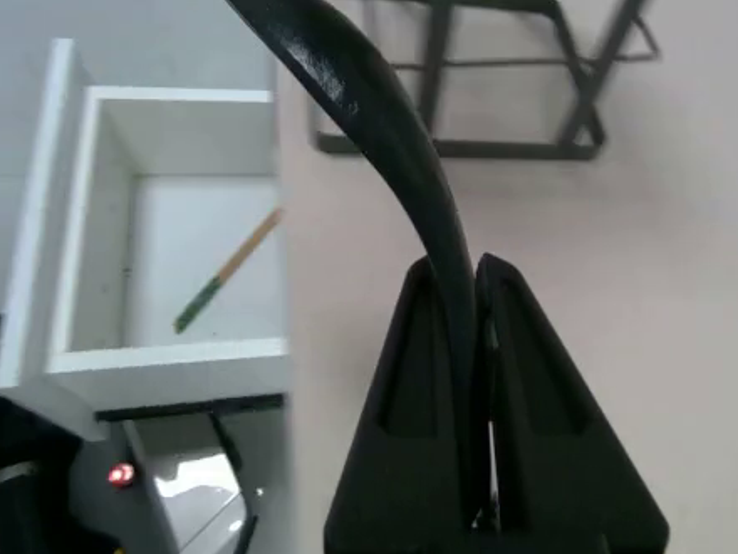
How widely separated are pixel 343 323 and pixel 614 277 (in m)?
0.12

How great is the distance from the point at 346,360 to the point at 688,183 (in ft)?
0.64

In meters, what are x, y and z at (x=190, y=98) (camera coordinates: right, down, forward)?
(-0.203, -0.205, 0.655)

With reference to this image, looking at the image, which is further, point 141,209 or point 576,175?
point 141,209

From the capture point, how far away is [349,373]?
8.58 inches

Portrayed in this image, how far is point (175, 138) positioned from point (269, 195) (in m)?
0.13

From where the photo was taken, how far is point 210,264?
679mm

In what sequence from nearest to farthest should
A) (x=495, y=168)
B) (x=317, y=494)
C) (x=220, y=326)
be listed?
(x=317, y=494) < (x=495, y=168) < (x=220, y=326)

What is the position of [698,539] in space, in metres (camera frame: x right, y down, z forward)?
(0.127, 0.102, 0.197)

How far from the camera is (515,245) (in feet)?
0.80

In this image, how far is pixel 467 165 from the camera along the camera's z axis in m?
0.26

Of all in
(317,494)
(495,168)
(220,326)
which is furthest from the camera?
(220,326)

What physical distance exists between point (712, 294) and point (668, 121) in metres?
0.10

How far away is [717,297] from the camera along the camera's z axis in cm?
23.9

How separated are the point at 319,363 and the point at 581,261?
12.5cm

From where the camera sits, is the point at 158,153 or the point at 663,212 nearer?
the point at 663,212

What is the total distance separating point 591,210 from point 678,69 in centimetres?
11.7

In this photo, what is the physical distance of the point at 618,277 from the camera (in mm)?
240

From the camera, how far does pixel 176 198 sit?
0.71 metres

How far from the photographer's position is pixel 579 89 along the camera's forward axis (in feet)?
0.82

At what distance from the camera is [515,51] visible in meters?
0.28

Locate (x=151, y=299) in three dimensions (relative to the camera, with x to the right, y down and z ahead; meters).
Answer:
(-0.247, 0.027, 0.656)

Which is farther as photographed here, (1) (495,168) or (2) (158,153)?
(2) (158,153)
